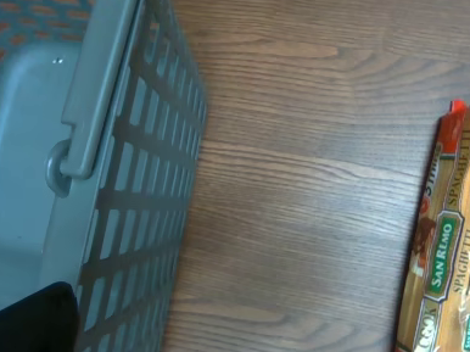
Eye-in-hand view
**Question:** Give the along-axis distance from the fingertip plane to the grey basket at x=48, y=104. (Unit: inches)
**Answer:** Around 14 inches.

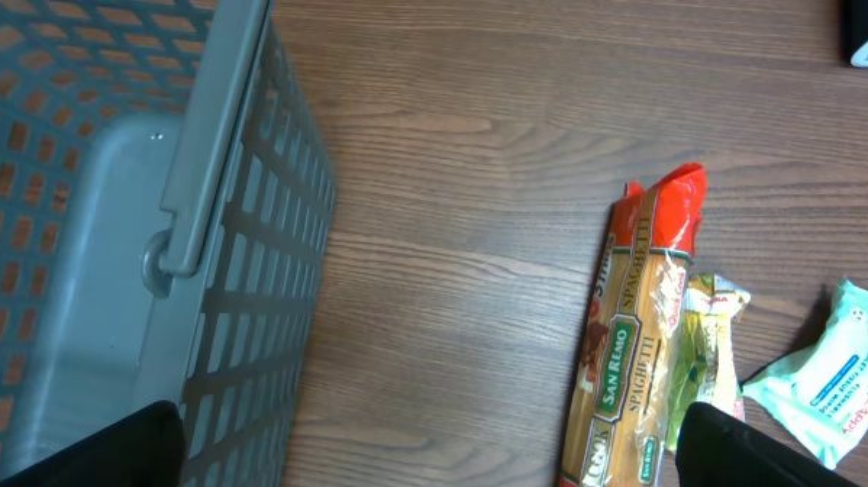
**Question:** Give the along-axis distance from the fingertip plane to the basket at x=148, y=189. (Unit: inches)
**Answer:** Around 14 inches.

